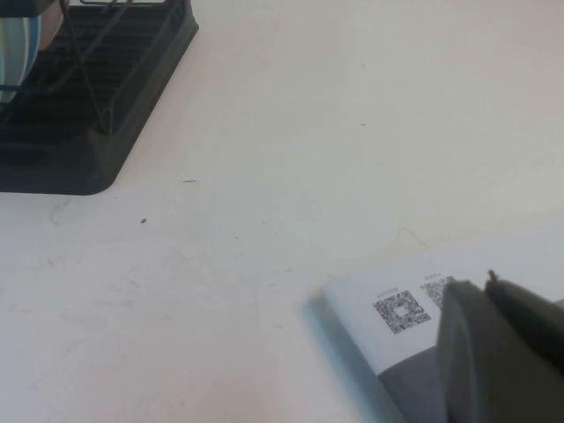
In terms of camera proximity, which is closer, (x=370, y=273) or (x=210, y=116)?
(x=370, y=273)

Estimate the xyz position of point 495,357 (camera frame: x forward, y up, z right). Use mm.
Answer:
(81, -21, 33)

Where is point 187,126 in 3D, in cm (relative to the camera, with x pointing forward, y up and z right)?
(43.3, 7.4, -7.1)

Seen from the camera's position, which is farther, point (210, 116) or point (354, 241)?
point (210, 116)

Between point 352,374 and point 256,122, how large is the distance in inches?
9.56

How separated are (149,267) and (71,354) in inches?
2.57

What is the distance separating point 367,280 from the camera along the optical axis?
0.29 m

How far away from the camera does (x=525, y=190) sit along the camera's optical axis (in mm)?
351

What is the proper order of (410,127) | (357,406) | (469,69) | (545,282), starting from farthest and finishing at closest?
(469,69), (410,127), (545,282), (357,406)

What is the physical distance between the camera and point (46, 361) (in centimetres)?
26.4

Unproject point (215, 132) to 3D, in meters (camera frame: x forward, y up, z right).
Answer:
(0.424, 0.068, -0.047)

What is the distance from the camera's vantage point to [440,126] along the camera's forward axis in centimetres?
41.5

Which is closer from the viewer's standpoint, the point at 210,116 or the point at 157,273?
the point at 157,273

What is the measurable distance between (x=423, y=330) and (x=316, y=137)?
0.646ft

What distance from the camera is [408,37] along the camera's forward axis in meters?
0.55

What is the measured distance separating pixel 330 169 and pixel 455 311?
0.28 metres

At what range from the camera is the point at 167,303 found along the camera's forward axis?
0.948ft

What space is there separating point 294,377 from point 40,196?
0.739ft

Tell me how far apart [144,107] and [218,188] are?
11.8cm

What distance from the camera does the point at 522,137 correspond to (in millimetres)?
399

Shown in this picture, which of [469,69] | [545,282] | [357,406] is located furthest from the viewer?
[469,69]

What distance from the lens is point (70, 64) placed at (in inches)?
16.75

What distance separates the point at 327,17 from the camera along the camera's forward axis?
0.60m
